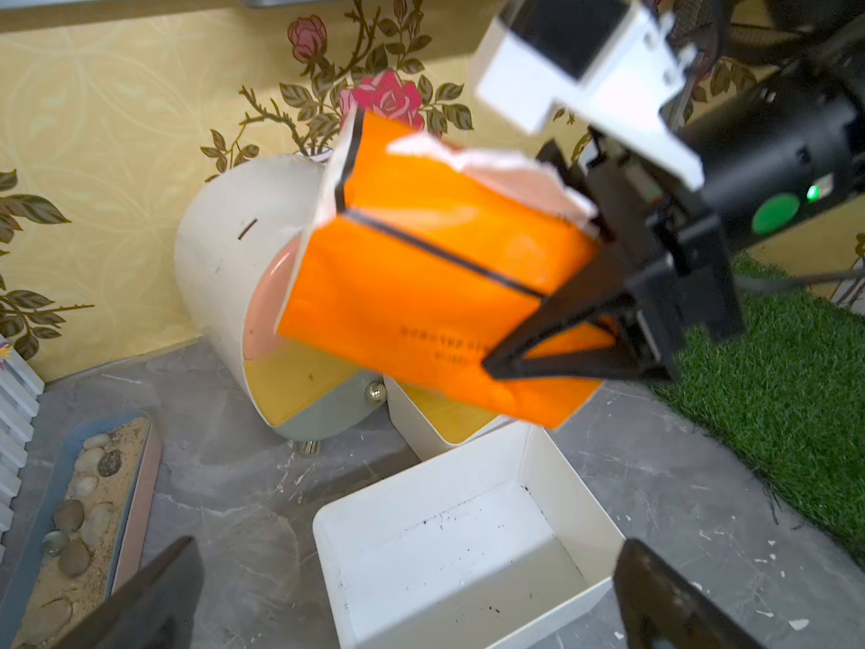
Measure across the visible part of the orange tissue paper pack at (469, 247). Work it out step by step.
Real size ≈ 10.6 cm
Endpoints: (427, 388), (499, 152)
Size in pixels = √((499 − 427)² + (388 − 152)²) = 247 px
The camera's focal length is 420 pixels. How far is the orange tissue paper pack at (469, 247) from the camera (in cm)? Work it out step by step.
Distance = focal length × real size ÷ size in pixels = 420 × 10.6 ÷ 247 = 18.0 cm
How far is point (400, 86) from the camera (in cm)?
57.8
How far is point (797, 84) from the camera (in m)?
0.160
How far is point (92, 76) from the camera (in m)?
0.433
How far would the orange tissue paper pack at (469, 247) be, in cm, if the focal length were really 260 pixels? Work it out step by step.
Distance = focal length × real size ÷ size in pixels = 260 × 10.6 ÷ 247 = 11.2 cm
